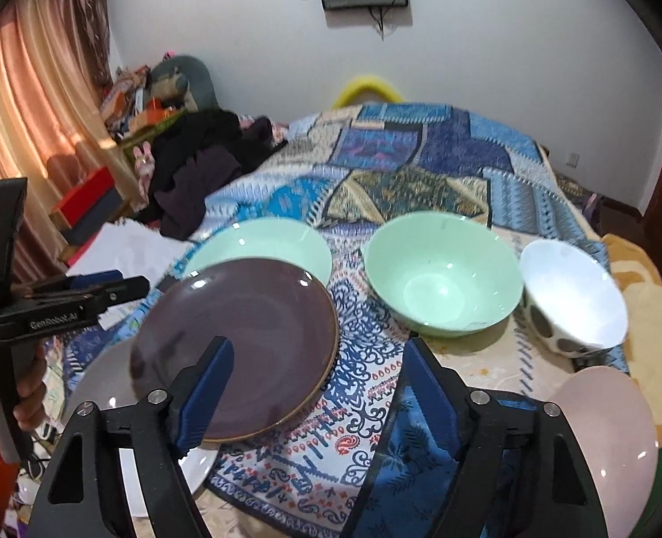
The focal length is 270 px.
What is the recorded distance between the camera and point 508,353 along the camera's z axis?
0.183 m

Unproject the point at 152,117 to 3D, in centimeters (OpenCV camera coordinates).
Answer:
(-90.1, -79.3, 102.4)

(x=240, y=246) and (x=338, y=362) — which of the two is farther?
(x=240, y=246)

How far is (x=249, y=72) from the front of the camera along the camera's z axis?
1.185m

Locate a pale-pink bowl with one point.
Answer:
(608, 431)

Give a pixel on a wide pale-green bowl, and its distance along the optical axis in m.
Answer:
(444, 276), 0.261 m

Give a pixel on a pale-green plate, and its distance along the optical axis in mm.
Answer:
(276, 245), 344 mm

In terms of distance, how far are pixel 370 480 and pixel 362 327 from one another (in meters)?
0.129

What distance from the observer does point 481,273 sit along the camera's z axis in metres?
0.234

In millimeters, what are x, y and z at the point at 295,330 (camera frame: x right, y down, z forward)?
(-30, 51, 225)

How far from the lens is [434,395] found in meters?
0.081

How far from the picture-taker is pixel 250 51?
1090 mm

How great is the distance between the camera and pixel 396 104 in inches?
25.57

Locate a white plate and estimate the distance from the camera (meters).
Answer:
(198, 466), 0.145 meters

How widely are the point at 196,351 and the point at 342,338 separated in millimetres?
131

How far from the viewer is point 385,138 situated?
0.592m

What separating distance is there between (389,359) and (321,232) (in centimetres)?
19.5

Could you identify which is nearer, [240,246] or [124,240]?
[240,246]

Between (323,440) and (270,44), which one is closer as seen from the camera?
(323,440)

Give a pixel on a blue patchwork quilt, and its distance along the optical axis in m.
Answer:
(434, 156), 0.490 m

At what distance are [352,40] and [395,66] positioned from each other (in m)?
0.244

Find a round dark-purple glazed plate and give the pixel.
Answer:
(244, 330)

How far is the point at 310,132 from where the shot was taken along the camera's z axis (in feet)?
2.237
